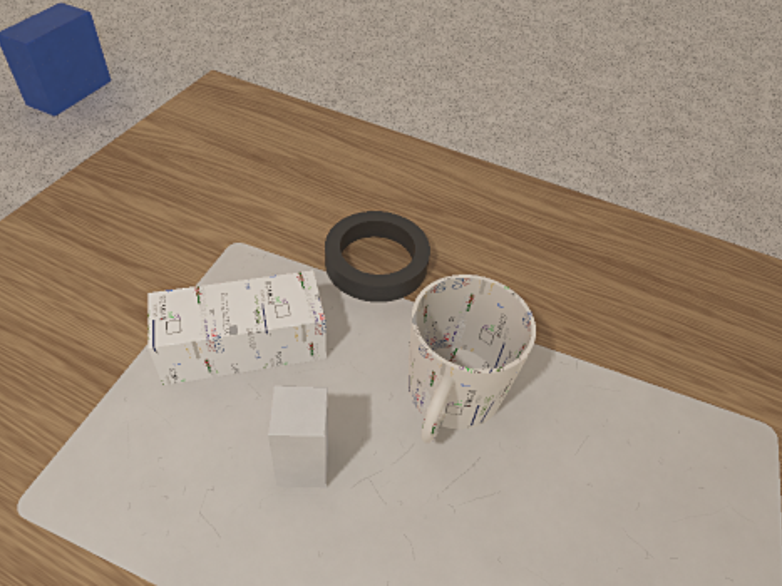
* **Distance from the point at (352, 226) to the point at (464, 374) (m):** 0.24m
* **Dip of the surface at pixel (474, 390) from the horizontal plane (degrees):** 86°
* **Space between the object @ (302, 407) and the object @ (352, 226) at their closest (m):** 0.15m
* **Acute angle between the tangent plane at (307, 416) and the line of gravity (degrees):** 90°
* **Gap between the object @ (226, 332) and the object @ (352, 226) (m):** 0.03m
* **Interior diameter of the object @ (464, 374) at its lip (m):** 0.09m
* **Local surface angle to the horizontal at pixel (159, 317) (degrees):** 0°
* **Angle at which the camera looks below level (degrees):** 49°
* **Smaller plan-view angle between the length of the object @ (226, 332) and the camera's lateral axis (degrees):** 15°
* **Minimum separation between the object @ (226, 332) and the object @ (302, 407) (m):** 0.07m
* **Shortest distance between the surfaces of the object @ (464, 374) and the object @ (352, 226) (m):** 0.06m
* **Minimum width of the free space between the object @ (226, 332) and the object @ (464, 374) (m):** 0.07m
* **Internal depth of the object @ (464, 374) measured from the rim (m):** 0.09m
